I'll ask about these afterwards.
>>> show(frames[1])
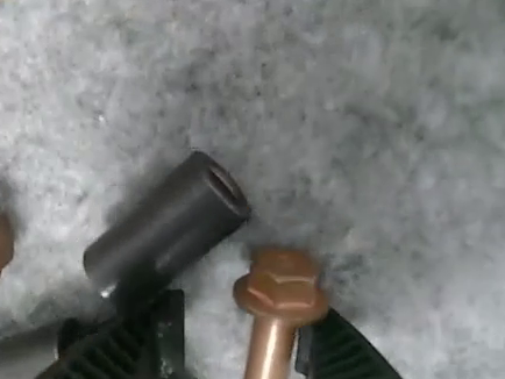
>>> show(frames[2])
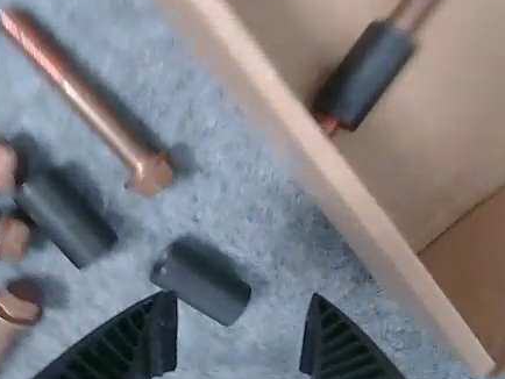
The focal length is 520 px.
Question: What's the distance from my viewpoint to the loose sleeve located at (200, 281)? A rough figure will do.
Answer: 19 cm

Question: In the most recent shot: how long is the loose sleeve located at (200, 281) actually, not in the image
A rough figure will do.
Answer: 4 cm

